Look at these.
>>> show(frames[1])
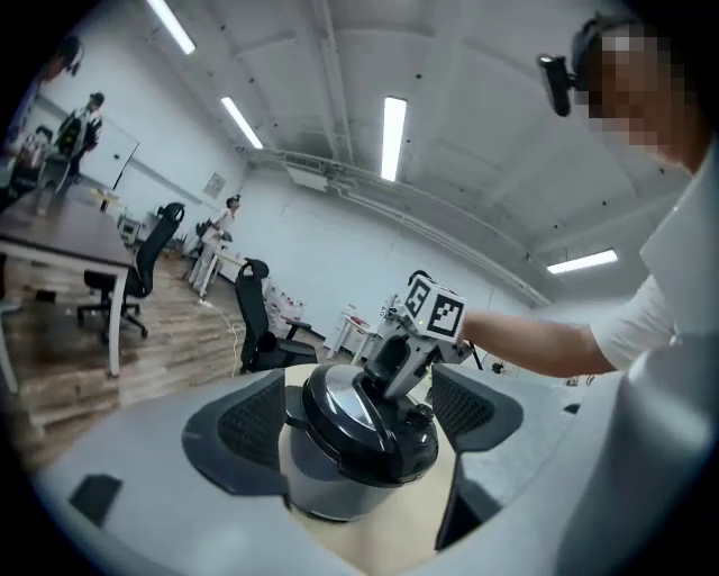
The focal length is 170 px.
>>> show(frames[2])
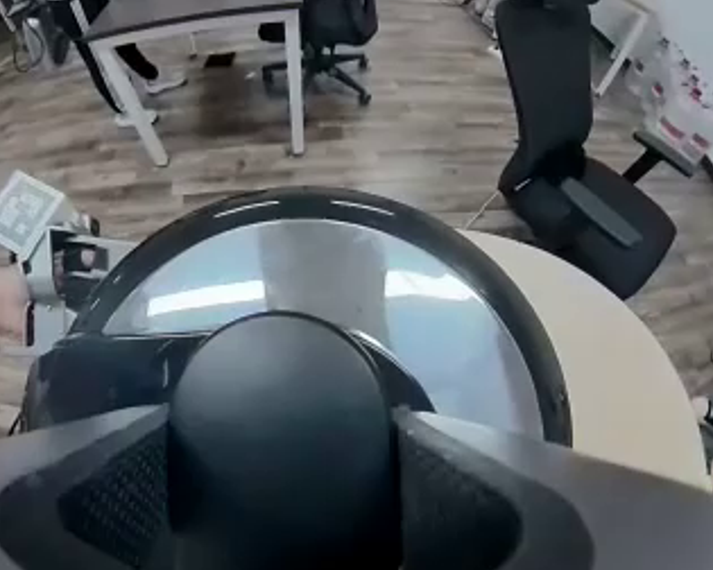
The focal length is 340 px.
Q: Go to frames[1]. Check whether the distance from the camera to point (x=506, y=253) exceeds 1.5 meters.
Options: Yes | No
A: Yes
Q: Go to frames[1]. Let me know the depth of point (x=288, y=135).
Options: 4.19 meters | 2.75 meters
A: 2.75 meters
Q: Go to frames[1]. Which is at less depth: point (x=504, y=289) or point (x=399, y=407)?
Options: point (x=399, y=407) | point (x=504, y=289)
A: point (x=399, y=407)
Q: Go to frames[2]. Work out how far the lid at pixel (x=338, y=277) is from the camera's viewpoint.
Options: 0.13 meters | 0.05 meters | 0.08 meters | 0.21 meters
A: 0.13 meters
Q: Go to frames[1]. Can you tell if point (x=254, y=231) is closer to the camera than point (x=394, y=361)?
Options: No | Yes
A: No
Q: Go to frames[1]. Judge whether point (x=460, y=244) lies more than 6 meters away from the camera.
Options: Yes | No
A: No
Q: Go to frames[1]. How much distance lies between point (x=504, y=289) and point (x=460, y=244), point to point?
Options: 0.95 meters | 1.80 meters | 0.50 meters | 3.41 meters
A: 1.80 meters
